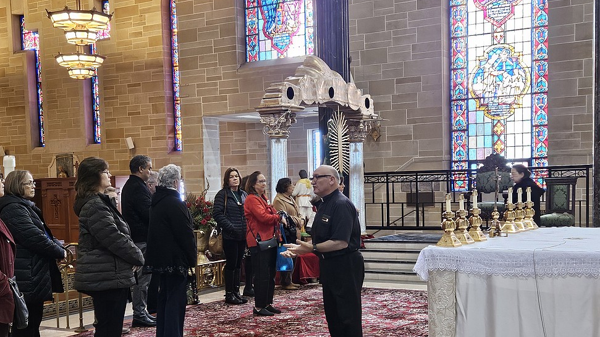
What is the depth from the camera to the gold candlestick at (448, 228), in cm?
468.4
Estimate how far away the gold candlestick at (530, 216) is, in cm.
612.1
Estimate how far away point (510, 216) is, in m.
5.63
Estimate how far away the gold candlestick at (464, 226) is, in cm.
480.1
